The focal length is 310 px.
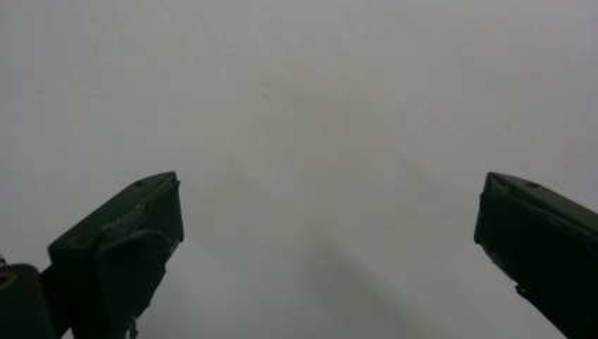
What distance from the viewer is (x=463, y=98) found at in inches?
8.22

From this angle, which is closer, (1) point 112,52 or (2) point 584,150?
(2) point 584,150

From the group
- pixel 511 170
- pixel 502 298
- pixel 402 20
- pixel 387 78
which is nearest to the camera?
pixel 502 298

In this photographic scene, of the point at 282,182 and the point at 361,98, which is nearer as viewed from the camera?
the point at 282,182

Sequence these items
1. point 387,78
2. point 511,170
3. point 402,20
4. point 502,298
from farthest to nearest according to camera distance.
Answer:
1. point 402,20
2. point 387,78
3. point 511,170
4. point 502,298

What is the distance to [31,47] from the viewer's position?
22.1cm

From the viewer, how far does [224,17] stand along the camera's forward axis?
0.24m

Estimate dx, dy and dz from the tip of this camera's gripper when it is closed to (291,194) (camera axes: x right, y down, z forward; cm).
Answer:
(-1.3, 0.8, 6.4)

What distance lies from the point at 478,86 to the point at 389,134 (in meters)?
0.08

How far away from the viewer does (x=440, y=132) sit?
196 mm

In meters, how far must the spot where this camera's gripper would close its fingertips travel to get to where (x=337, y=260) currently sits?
0.07

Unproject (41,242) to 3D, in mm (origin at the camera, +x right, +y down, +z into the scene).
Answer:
(-135, 38, 160)

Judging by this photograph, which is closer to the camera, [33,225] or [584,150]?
[33,225]

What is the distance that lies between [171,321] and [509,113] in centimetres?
23.8

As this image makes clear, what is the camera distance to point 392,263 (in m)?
0.16

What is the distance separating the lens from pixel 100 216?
0.217ft

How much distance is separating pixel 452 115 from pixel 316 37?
0.11 metres

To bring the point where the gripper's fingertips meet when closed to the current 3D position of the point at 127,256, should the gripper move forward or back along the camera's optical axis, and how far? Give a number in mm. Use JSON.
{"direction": "back", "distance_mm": 47}

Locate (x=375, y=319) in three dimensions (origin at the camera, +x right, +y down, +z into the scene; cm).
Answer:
(3.8, 7.4, 15.0)

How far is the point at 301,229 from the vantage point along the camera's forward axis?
16.7 cm

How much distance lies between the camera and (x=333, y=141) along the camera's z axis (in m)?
0.19

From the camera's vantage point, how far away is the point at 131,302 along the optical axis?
0.07m

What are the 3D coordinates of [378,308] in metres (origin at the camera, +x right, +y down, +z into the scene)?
(0.040, 0.069, 0.152)

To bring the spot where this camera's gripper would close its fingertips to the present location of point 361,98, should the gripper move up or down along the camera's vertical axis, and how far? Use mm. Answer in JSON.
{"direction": "up", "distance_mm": 54}

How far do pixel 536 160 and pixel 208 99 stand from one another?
0.21m

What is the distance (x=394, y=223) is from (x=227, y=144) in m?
0.11

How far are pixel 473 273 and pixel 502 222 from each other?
0.10 metres
